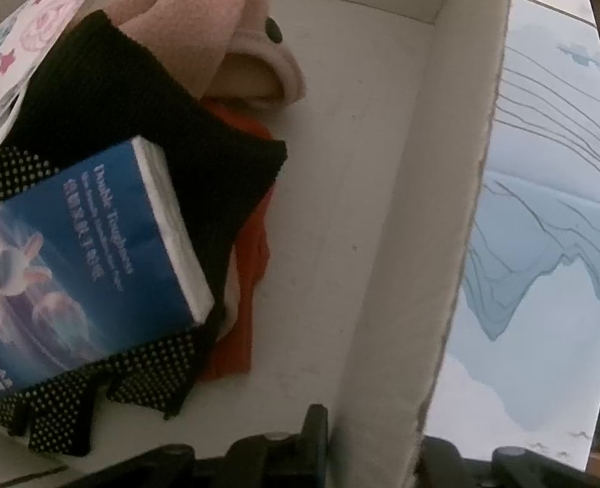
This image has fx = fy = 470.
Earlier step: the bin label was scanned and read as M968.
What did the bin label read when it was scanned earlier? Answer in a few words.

It read M968.

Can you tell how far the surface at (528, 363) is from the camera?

17.7 cm

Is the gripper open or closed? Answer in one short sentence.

The gripper is open.

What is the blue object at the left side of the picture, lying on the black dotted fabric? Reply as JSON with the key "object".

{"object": "pack of tissues"}

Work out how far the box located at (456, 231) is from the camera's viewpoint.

8.5 cm

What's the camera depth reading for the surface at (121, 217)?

10.9 cm

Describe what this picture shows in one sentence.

A wrist camera looks down into a pale open box holding a blue pack of tissues, a black glove with light dots and some pink and red fabric items, with a blue and white patterned surface outside the box on the right.

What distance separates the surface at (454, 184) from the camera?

9.7 cm

